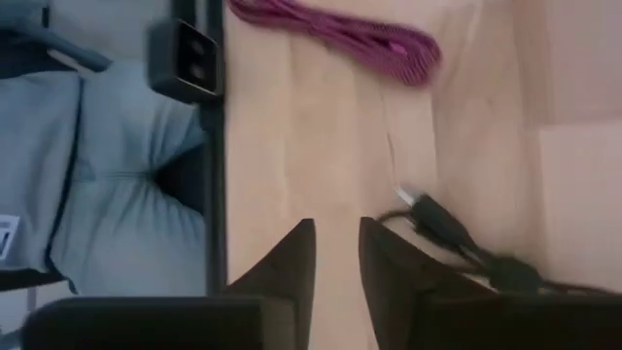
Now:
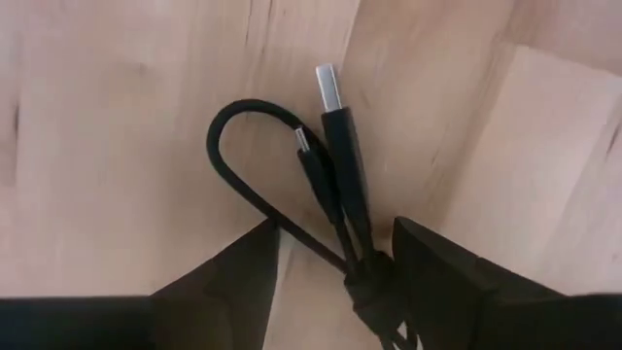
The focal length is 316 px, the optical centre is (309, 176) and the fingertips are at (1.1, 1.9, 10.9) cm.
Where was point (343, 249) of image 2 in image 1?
[470, 264]
